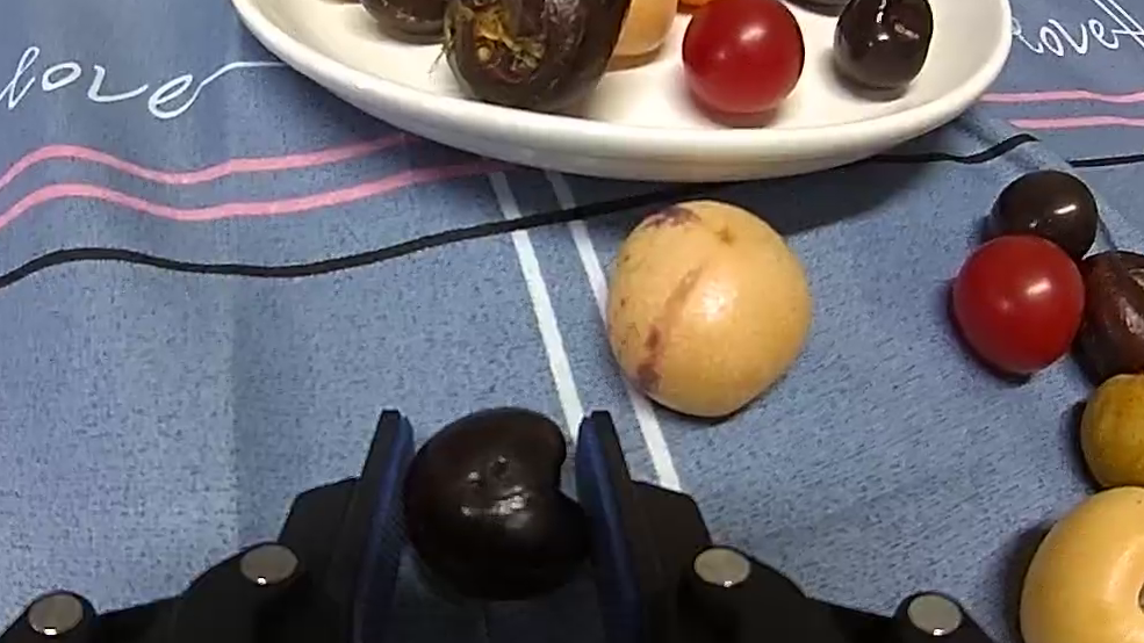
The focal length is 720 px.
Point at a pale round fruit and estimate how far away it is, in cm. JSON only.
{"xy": [707, 322], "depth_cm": 11.7}
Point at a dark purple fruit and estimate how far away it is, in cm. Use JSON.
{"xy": [493, 515], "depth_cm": 10.0}
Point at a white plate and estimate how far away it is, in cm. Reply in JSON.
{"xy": [609, 130], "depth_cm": 12.9}
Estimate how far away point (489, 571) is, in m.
0.099
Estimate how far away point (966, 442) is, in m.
0.121
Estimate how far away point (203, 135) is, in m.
0.180
